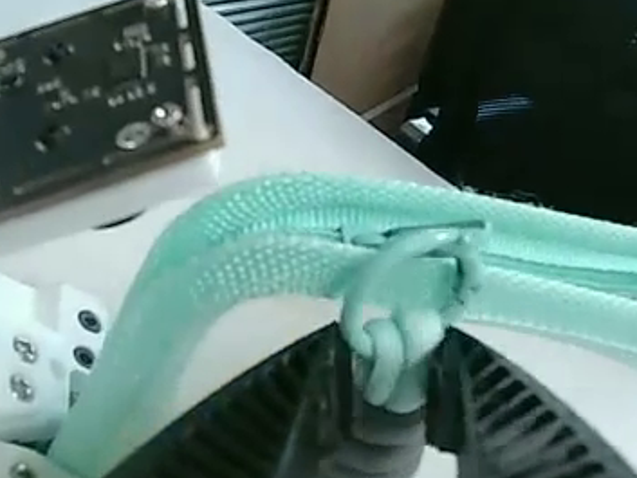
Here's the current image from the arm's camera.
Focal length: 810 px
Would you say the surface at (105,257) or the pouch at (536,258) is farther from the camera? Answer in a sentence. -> In this photo, of the surface at (105,257) and the pouch at (536,258), the more distant one is the surface at (105,257).
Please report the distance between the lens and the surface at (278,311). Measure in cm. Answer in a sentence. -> The z-distance from the camera to the surface at (278,311) is 44 centimeters.
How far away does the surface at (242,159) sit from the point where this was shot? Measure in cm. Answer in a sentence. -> The camera sees the surface at (242,159) at a depth of 53 centimeters.
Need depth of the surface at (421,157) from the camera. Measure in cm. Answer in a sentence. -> The z-distance from the camera to the surface at (421,157) is 85 centimeters.
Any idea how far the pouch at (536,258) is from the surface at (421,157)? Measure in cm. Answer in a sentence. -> The real-world distance between the pouch at (536,258) and the surface at (421,157) is approximately 72 centimeters.
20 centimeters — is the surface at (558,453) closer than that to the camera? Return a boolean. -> True
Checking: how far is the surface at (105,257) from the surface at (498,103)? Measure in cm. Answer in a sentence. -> The distance of the surface at (105,257) from the surface at (498,103) is about 42 centimeters.
